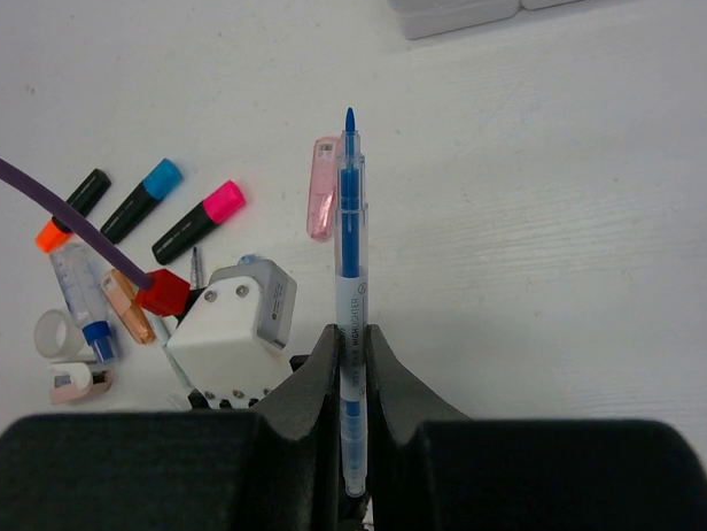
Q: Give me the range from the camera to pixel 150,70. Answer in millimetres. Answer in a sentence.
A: The camera is separated from pixel 150,70 by 473mm.
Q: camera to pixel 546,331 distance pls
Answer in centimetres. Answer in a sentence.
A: The range from the camera to pixel 546,331 is 31.0cm.
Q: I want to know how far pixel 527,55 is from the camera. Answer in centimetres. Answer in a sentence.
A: The range from the camera to pixel 527,55 is 33.7cm.
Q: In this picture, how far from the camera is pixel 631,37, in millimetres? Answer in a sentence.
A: Seen from the camera, pixel 631,37 lies at a depth of 313mm.
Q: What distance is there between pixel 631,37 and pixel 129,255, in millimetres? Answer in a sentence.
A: The real-world distance between pixel 631,37 and pixel 129,255 is approximately 468mm.
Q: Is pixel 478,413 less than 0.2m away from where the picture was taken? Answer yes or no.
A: no
